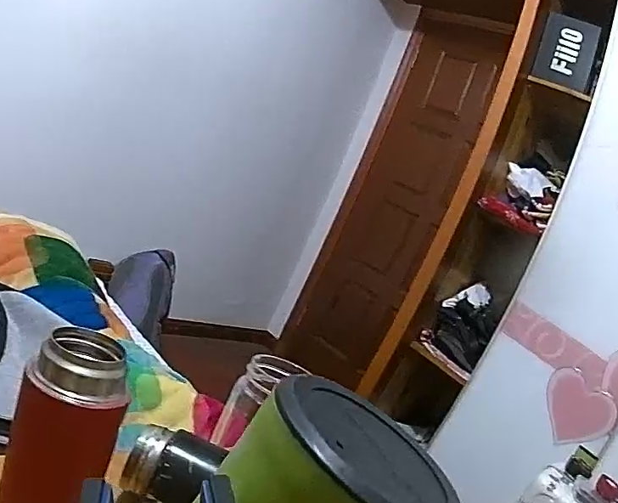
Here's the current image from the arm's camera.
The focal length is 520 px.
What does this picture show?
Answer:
It shows a room with several bottles and containers up close, and a colourful cover, a brown door and open shelves behind them.
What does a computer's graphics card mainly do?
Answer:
It processes and produces the images shown on the screen.
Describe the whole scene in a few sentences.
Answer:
This is a tilted view of a room with pale walls, a brown panelled door and wooden shelves holding cloth-like items and a dark box. Several containers stand in the foreground, including a red flask and a green one with a black end. A colourful patterned cover lies on the left, and a white surface with a pink heart design is on the right.
The spot at (x=284, y=172) is further than the red flask seen at (x=61, y=451) by how much?
Answer:
By about 2.28 metres.
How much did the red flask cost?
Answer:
The photo can't tell me that.
How far is the spot at (x=423, y=70) from me, looking through this camera?
Answer:
That's 2.60 metres.
how far apart the spot at (x=284, y=172) and the red flask seen at (x=61, y=451)
Answer:
~2.33 metres
